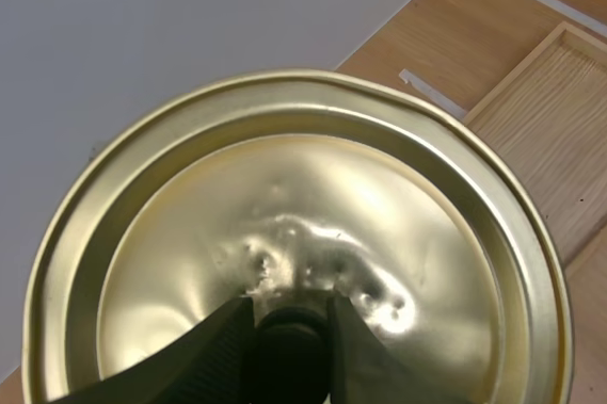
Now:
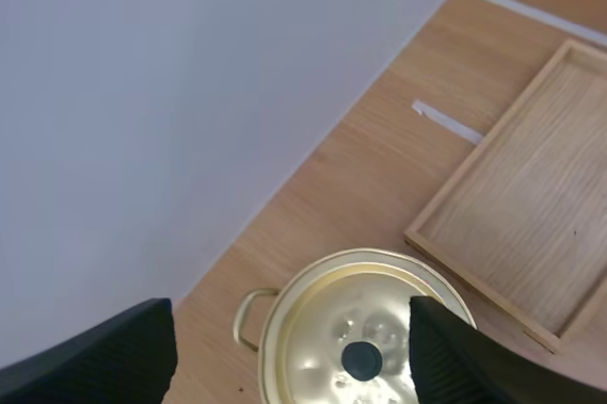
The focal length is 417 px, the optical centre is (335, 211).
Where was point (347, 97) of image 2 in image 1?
hidden
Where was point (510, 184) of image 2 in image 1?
hidden
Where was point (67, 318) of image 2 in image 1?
hidden
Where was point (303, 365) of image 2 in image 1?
hidden
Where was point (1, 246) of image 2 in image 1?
[32, 204]
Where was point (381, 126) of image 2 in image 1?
hidden
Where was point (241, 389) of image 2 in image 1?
hidden
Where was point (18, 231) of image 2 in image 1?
[48, 193]
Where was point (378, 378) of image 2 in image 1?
hidden
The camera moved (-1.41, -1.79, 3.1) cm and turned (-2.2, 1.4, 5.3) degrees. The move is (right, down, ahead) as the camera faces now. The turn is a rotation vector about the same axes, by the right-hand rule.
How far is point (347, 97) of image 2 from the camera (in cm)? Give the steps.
Match in image 1: hidden, so can't triangulate
Depth by eye ~ 41.0 cm
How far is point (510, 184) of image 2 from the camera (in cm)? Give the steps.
Match in image 1: hidden, so can't triangulate
Depth by eye ~ 34.9 cm
